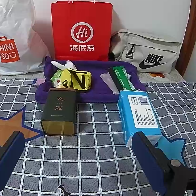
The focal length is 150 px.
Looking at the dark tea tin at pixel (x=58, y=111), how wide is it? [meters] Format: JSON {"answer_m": 0.080}
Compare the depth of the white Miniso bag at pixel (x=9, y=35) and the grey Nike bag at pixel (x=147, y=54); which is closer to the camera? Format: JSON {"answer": "white Miniso bag"}
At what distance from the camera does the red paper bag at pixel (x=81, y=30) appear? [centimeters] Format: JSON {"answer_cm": 51.4}
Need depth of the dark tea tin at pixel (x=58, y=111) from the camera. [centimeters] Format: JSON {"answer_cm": 34.3}
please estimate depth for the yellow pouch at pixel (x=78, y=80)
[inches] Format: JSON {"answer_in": 18.9}
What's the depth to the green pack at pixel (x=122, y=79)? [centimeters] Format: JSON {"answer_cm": 49.4}
